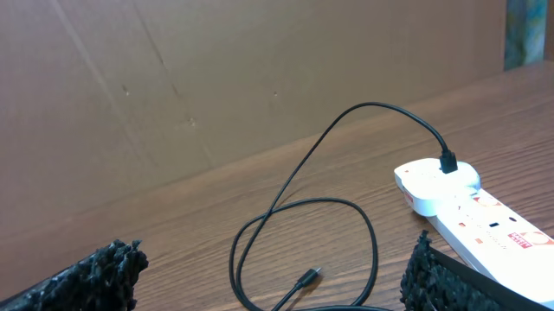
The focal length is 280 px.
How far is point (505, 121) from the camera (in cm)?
43.0
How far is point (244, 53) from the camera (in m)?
0.562
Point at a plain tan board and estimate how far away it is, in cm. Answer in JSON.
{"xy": [275, 61], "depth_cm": 56.9}
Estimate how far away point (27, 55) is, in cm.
55.2
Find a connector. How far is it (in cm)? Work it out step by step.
Position in the image: (448, 163)
Edge pixels: (446, 150), (450, 171)
Apparent size = √((450 - 446)² + (171 - 150)²) = 21 px
Actual size ≈ 2.2 cm
Depth = focal length · actual size / apparent size = 280 · 2.2 / 21 = 29.3 cm
